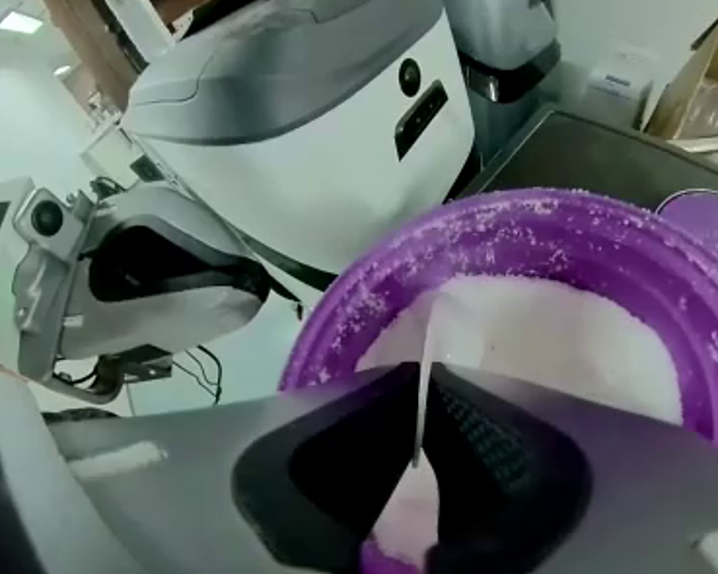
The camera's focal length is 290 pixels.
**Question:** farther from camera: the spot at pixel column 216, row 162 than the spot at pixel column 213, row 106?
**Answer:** Yep.

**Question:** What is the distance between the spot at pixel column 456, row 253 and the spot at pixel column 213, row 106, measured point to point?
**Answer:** 298 mm.

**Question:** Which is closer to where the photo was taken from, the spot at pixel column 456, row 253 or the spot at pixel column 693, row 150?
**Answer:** The spot at pixel column 456, row 253.

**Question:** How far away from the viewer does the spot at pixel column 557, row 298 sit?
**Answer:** 128 mm.

